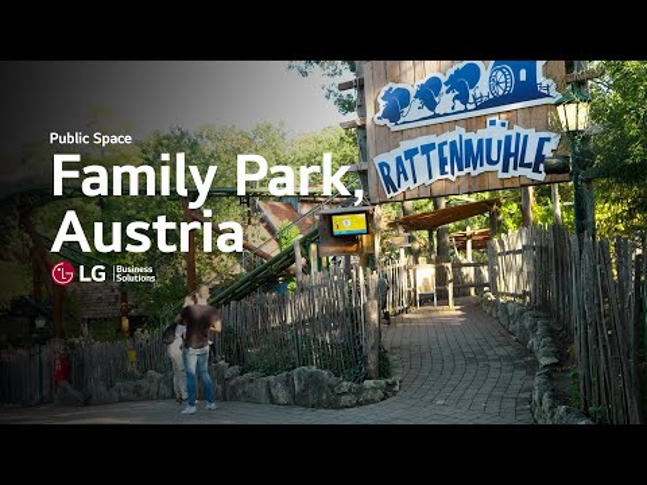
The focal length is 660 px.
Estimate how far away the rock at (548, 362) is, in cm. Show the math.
Edges: (538, 362), (558, 359)
Real size ≈ 16.7 cm
Size in pixels = √((558 − 538)² + (362 − 359)²) = 20 px
Distance = focal length × real size / size in pixels = 660 × 16.7 / 20 = 551.1 cm
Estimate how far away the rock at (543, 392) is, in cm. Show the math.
Edges: (542, 372), (542, 405)
Real size ≈ 24.3 cm
Size in pixels = 405 − 372 = 33 px
Distance = focal length × real size / size in pixels = 660 × 24.3 / 33 = 486.0 cm
